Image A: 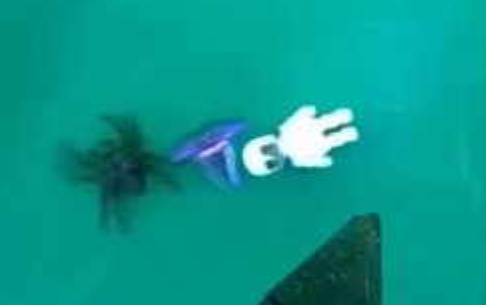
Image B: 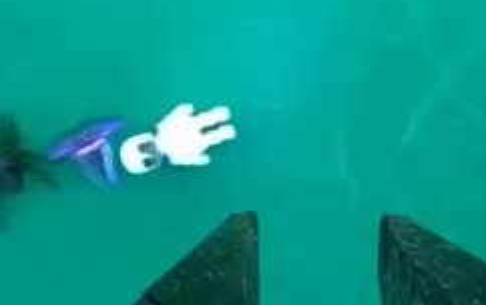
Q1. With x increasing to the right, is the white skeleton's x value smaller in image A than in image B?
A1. no

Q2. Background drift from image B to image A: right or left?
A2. right

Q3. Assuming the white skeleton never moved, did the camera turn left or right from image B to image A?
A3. left

